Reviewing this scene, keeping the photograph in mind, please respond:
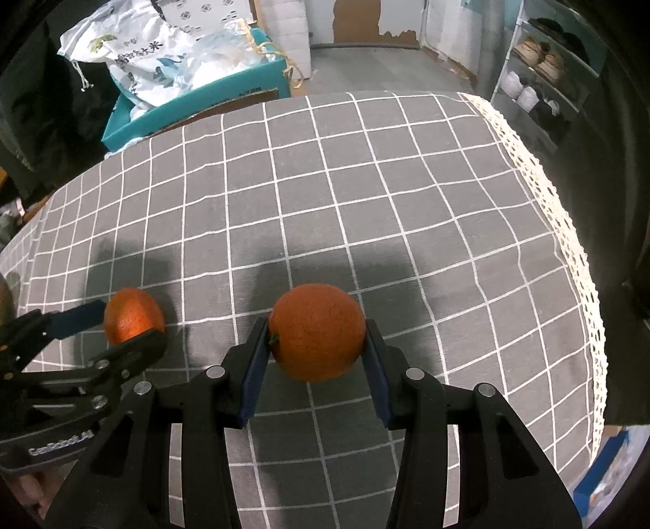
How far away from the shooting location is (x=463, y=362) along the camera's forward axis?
0.409ft

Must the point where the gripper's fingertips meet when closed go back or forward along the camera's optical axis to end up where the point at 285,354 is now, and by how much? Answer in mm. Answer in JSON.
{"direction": "back", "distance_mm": 35}

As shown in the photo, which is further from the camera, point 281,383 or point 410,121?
point 410,121

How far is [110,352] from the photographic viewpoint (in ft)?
0.30

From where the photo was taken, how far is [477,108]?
17.8 centimetres

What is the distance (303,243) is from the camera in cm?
17.0

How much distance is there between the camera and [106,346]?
14.5 cm

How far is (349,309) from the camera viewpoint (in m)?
0.10

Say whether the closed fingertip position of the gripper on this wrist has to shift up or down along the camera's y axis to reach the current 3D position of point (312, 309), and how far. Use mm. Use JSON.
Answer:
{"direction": "up", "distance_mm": 19}

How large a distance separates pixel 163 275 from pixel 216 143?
0.403 ft

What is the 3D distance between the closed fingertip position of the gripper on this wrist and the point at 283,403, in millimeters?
49

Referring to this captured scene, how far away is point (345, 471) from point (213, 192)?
0.720 ft

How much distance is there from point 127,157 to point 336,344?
10.74 inches

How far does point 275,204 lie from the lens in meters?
0.18

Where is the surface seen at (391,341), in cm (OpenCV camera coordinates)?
(4.5, 4.6, 13.8)

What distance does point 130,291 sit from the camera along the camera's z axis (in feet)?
0.41

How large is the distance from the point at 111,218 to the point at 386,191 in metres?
0.26

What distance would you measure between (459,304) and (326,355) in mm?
100

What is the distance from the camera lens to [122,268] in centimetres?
17.2

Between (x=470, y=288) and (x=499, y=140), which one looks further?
(x=499, y=140)

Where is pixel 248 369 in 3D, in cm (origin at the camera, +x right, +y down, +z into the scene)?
(-2.2, 3.5, 7.5)

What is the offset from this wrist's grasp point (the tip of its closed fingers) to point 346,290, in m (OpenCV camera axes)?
(0.019, -0.020, 0.026)

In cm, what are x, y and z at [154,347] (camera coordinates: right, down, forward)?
(-9.3, 4.9, 11.8)

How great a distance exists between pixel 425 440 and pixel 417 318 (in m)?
0.10
